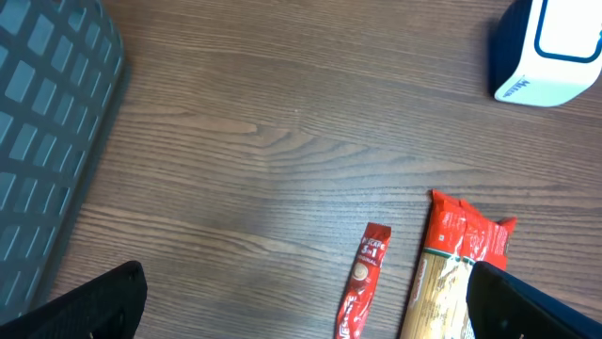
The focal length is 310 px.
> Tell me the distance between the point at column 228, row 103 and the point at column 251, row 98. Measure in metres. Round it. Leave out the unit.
0.03
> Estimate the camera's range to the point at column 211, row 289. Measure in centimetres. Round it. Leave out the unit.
31
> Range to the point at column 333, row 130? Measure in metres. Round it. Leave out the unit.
0.36
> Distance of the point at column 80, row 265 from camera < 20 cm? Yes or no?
No.
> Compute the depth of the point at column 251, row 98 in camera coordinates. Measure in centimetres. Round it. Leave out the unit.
36
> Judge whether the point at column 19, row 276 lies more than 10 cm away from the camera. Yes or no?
Yes.
